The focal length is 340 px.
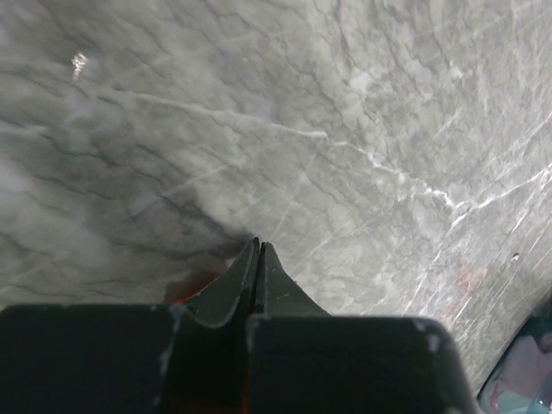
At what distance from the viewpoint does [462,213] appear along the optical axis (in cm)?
26.7

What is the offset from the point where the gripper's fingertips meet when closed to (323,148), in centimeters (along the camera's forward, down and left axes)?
(0.6, -4.5, -2.8)

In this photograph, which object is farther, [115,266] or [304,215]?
[304,215]

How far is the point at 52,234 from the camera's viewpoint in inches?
4.11

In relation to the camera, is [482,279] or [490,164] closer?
[490,164]

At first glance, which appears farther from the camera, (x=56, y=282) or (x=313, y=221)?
(x=313, y=221)

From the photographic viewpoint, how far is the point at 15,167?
0.093 meters

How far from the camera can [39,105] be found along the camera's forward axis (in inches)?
3.56

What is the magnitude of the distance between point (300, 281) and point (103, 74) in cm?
13.3

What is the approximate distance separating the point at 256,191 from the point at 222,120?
0.113 ft

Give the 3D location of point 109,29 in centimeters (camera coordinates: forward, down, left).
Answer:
(9.3, -5.0, 4.6)

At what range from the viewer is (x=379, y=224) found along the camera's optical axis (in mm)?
206

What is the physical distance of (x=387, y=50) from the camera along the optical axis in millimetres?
155

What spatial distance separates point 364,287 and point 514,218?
8.86 inches

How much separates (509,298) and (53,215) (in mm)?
537

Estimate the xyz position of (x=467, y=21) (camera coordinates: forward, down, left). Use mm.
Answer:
(179, -101, -104)

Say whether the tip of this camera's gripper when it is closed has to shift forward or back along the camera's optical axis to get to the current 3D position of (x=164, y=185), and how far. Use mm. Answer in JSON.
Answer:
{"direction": "back", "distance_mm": 30}

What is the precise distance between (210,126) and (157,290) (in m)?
0.067

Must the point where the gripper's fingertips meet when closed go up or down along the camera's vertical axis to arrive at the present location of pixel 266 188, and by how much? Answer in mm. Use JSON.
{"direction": "up", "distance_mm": 27}

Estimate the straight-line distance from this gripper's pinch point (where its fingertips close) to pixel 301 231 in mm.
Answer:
28

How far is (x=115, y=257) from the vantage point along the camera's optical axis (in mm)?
119

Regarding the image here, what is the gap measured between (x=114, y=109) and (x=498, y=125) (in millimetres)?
257

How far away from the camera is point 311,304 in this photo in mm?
83

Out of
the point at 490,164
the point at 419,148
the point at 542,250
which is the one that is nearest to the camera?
the point at 419,148

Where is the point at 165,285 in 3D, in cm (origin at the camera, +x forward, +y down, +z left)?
(13.5, 3.1, 4.4)

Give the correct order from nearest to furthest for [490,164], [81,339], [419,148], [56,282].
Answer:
[81,339]
[56,282]
[419,148]
[490,164]

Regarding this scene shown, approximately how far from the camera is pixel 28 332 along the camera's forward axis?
32 millimetres
